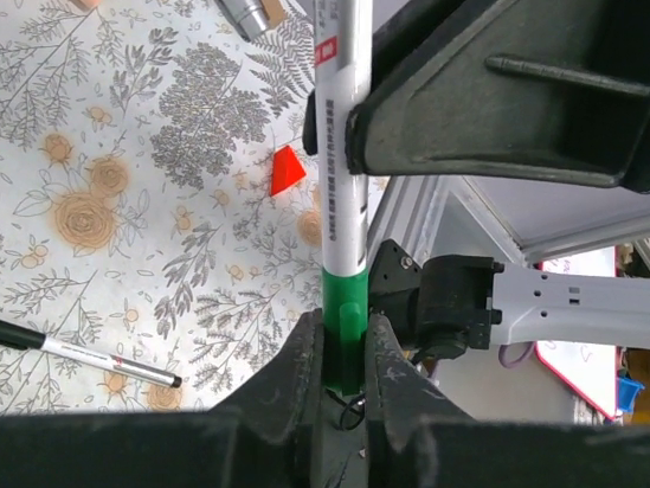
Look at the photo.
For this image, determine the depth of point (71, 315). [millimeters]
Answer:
360 mm from the camera.
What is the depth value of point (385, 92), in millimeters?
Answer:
96 mm from the camera.
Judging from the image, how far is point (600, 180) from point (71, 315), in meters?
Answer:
Straight line: 0.346 m.
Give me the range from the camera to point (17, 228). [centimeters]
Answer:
Close to 35.2 cm.
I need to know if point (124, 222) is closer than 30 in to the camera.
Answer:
yes
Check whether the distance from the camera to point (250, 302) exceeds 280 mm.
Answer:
yes
